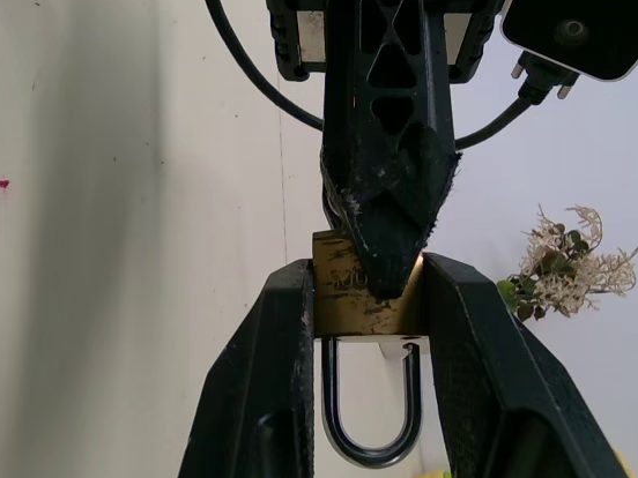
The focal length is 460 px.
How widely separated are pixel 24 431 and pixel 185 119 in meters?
0.18

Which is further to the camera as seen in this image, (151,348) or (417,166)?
(151,348)

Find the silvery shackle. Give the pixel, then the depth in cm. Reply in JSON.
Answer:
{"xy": [331, 397], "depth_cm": 10.4}

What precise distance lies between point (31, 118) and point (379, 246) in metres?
0.15

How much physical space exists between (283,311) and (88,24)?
0.20 metres

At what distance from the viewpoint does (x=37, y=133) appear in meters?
0.17

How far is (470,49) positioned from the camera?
13.1 centimetres

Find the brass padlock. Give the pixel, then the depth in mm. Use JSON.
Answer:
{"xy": [355, 299], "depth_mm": 89}

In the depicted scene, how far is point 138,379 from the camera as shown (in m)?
0.19

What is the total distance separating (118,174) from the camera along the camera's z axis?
209mm

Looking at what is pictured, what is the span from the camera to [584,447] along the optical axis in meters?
0.06

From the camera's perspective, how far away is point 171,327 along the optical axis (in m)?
0.22

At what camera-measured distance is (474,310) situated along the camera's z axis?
0.236 ft

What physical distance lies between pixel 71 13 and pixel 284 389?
0.21 meters

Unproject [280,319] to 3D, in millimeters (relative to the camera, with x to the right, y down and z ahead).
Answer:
(-6, 13, 73)

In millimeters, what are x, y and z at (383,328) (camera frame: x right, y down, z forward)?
(12, 17, 88)

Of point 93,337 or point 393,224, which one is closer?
point 393,224

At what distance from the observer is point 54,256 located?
16.5cm

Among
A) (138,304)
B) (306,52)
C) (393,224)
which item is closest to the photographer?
(393,224)
